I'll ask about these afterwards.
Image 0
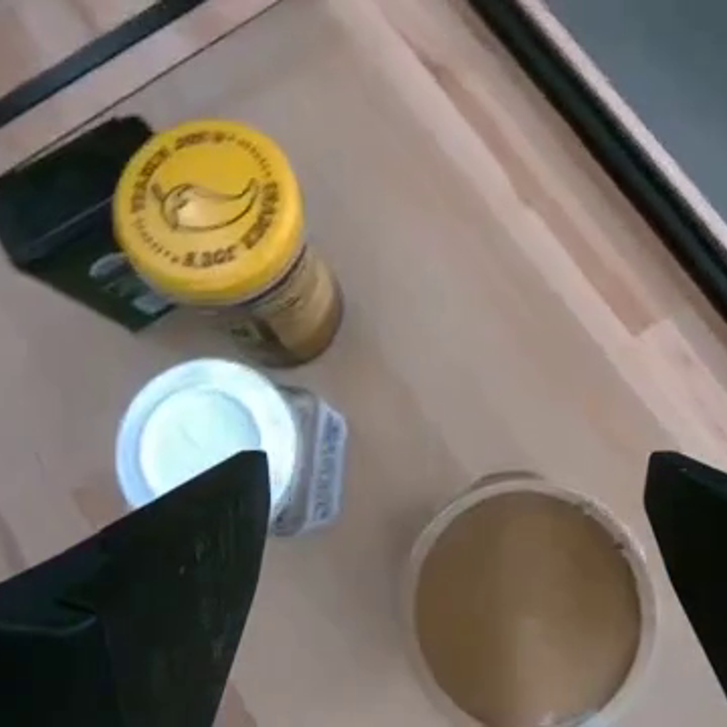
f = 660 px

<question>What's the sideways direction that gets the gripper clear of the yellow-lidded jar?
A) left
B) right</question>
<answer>B)</answer>
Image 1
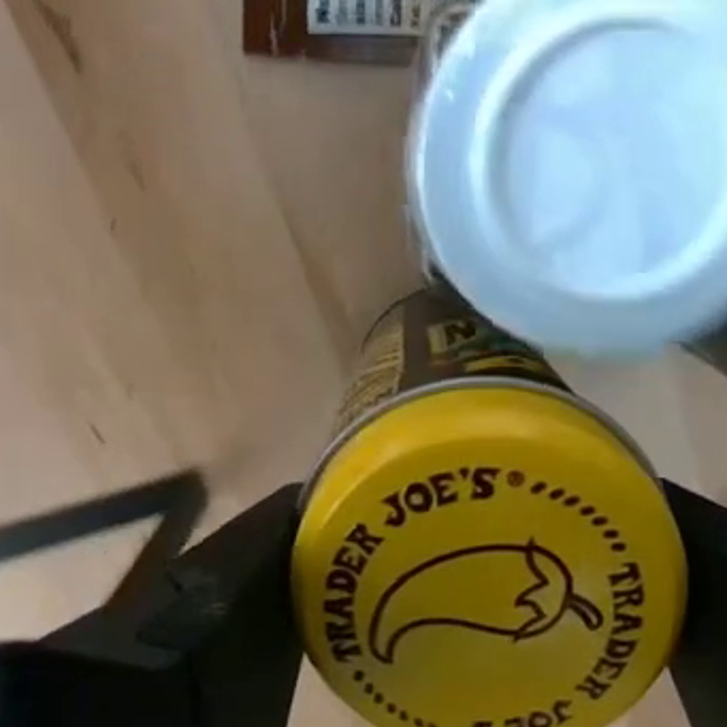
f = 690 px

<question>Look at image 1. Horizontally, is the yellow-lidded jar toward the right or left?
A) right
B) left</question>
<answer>A)</answer>
